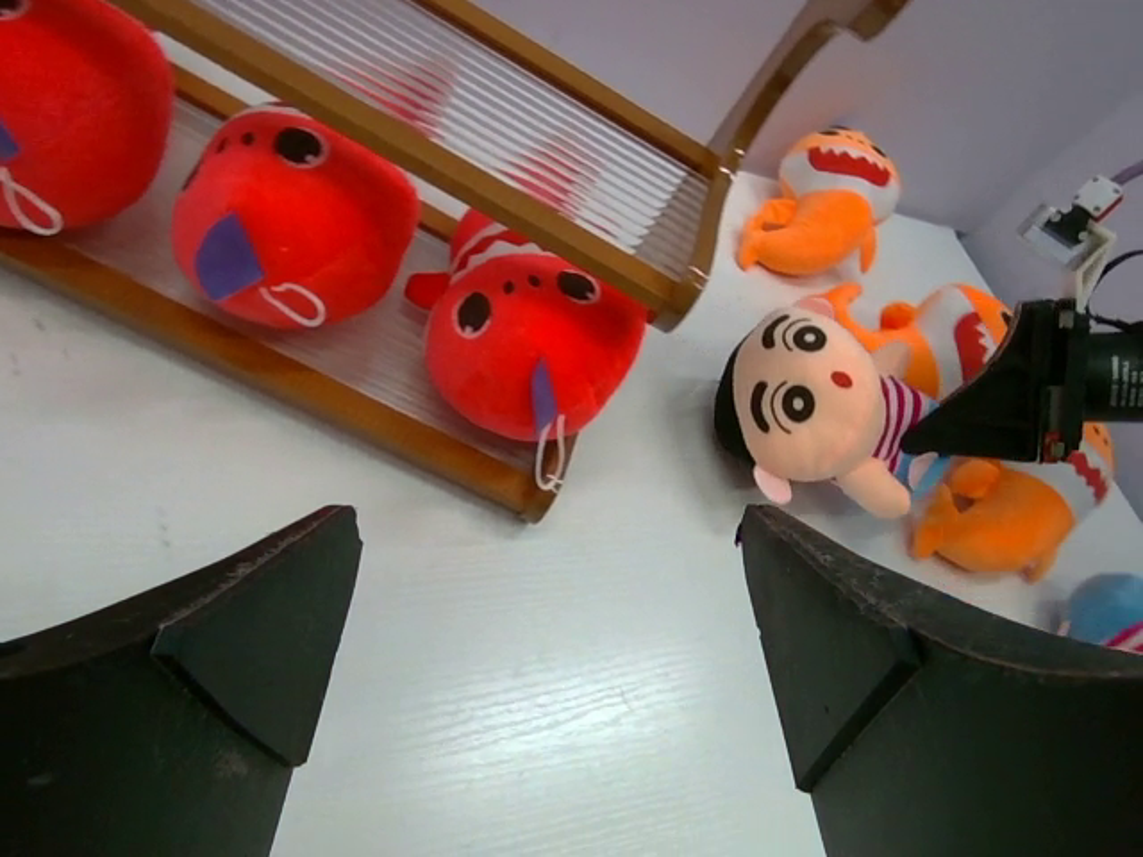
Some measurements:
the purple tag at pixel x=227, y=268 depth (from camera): 0.29m.
